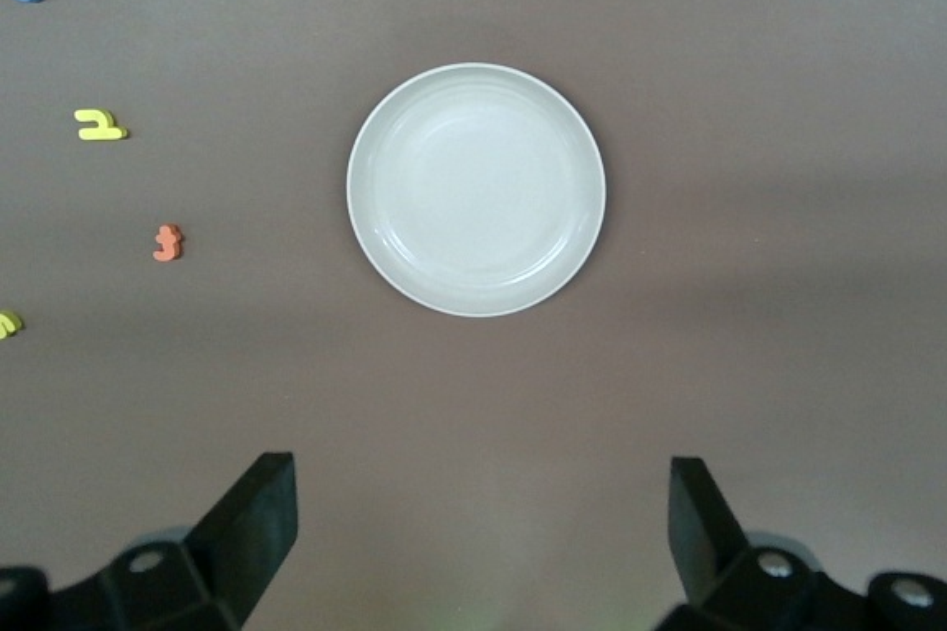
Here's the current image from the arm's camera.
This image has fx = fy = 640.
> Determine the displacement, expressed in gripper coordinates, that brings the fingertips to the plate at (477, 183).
left by 2.7 centimeters, up by 6.4 centimeters, forward by 35.0 centimeters
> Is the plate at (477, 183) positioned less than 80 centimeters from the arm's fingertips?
yes
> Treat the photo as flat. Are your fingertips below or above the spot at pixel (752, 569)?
above
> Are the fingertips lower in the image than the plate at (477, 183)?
yes
